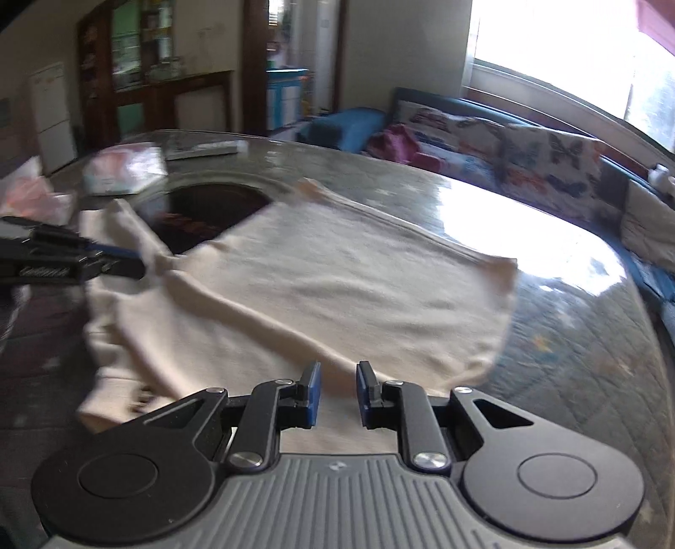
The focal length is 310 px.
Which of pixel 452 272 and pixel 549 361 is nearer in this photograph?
pixel 549 361

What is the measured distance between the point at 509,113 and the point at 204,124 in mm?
2337

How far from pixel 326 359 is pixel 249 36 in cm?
251.0

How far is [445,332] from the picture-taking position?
0.230 metres

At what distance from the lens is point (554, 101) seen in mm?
1612

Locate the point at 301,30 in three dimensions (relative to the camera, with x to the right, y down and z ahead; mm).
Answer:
(-476, -3358, 2969)

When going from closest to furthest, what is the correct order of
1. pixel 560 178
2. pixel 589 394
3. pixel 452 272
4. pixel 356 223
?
pixel 589 394
pixel 452 272
pixel 356 223
pixel 560 178

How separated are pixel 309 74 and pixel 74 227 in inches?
161.26

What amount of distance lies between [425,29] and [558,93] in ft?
3.839

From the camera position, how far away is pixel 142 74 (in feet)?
6.961

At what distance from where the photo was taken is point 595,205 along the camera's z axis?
4.134 feet

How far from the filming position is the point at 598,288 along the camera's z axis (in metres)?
0.298

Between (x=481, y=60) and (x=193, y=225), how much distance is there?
2.565 m

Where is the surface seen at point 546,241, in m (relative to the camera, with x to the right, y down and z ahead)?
(0.291, -0.069, 0.364)

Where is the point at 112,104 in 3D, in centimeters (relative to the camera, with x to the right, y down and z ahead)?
(-174.0, -143.5, 160.2)

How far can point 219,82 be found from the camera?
188.2cm

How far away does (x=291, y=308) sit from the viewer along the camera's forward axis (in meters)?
0.241

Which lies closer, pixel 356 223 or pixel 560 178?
pixel 356 223

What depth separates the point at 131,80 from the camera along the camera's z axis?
9.345 feet

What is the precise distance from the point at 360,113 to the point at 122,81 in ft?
12.561

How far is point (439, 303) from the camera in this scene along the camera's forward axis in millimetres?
256

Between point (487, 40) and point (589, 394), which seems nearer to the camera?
point (589, 394)

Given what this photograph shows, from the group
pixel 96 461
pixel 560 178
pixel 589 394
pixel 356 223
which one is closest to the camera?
pixel 96 461
